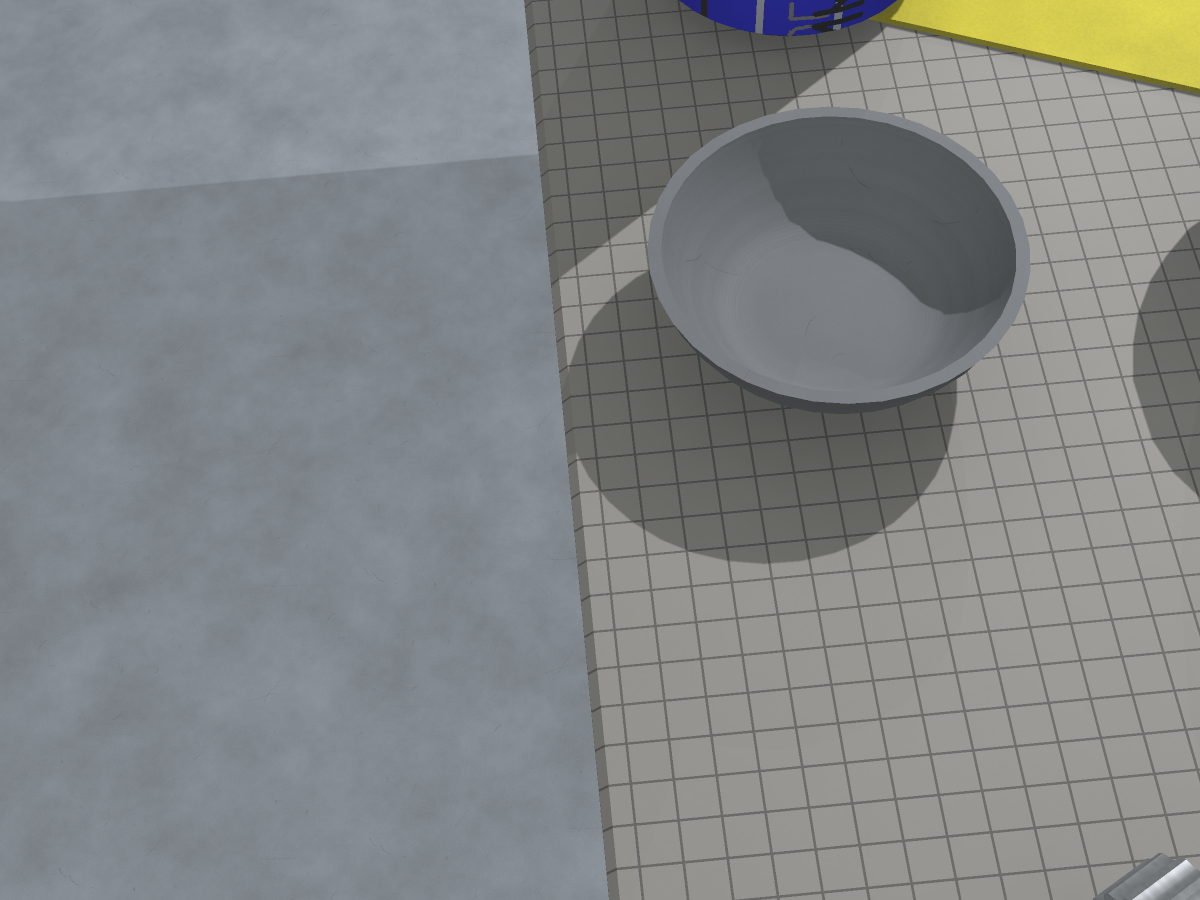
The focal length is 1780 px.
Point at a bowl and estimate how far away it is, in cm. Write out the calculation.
Location: (838, 258)
Edge pixels: (649, 260), (1029, 260)
Size in pixels = 1029 - 649 = 380 px
Actual size: about 8.2 cm
Distance = focal length * actual size / size in pixels = 1780 * 8.2 / 380 = 38.4 cm
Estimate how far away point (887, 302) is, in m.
0.407
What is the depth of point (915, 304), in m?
0.406
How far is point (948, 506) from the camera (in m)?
0.382
